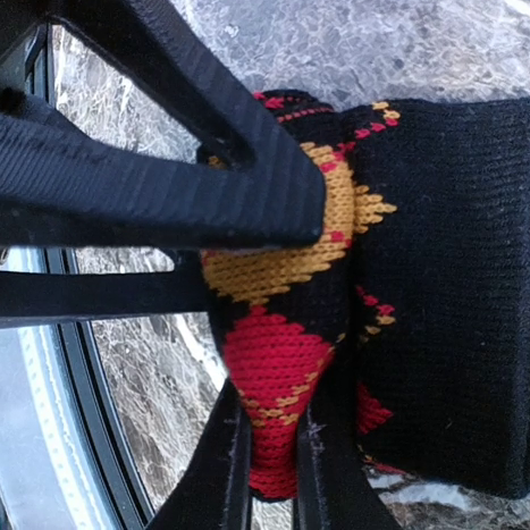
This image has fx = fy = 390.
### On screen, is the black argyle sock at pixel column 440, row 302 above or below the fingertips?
Above.

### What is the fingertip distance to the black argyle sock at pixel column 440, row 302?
Approx. 40 millimeters.

